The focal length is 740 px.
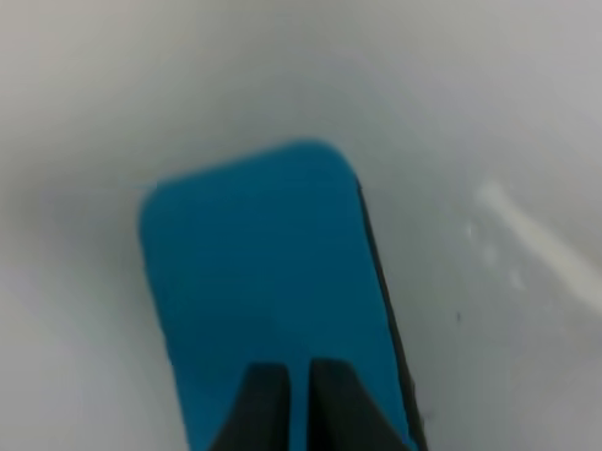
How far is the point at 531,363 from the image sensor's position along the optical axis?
6.84 inches

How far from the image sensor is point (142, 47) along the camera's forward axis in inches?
8.03

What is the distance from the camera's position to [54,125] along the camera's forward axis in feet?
0.669

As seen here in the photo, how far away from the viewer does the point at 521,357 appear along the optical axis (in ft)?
0.571
